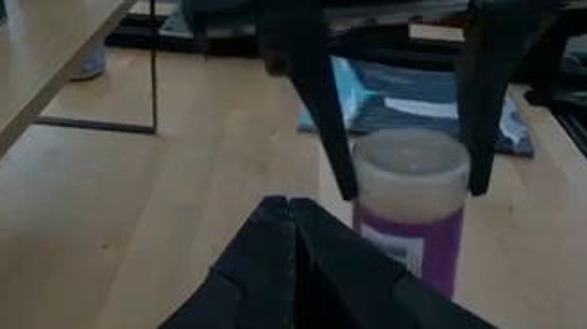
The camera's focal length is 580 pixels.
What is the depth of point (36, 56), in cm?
30.8
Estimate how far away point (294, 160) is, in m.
0.505
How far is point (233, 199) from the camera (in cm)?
45.0
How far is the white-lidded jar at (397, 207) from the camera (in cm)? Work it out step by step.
Real size ≈ 4.2 cm
Edge pixels: (357, 202), (463, 217)
Size in the image = √((463 - 357)² + (217 - 202)²) = 107 px
Depth = focal length · real size / size in the image = 580 · 4.2 / 107 = 22.8 cm
